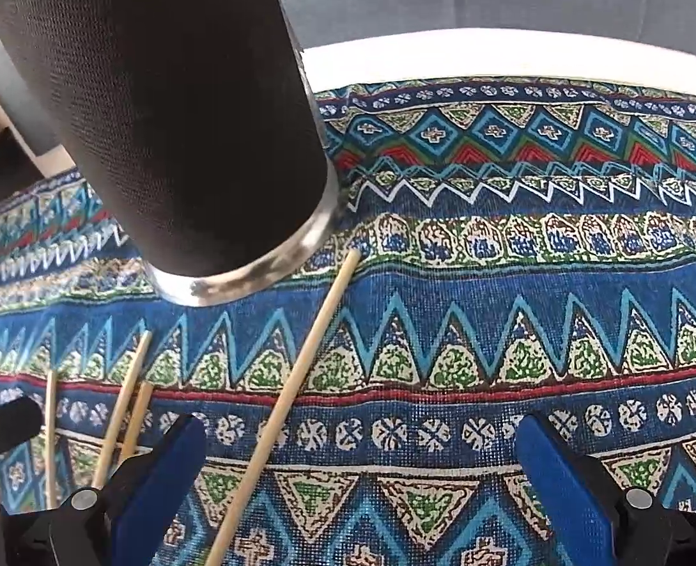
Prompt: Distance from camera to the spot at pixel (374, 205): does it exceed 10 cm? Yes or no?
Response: Yes

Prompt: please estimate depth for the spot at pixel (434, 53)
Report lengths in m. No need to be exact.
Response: 0.30 m or so.

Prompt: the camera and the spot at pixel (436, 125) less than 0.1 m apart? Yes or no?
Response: No

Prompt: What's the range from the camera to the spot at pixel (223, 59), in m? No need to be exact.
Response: That's 0.11 m.

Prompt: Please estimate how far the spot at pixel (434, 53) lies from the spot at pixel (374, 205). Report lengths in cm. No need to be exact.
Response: It's about 22 cm.

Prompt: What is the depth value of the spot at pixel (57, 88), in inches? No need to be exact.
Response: About 4 in from the camera.

